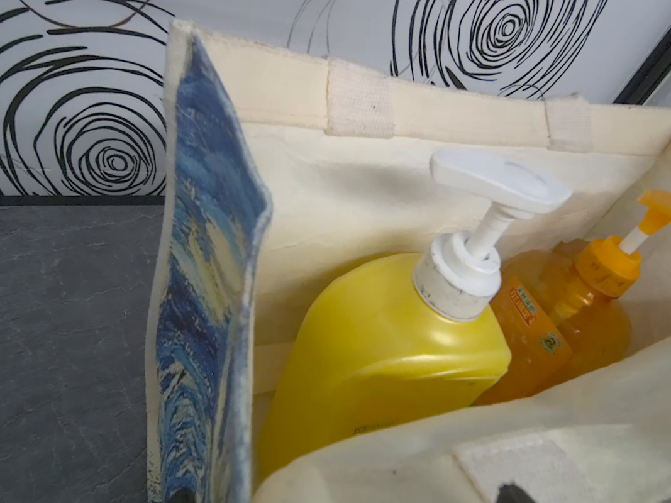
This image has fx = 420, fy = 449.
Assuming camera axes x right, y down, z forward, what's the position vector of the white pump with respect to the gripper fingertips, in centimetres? (4.7, -4.4, 8.2)
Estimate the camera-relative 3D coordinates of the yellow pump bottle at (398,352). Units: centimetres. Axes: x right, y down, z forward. (2.3, 3.8, 18.6)
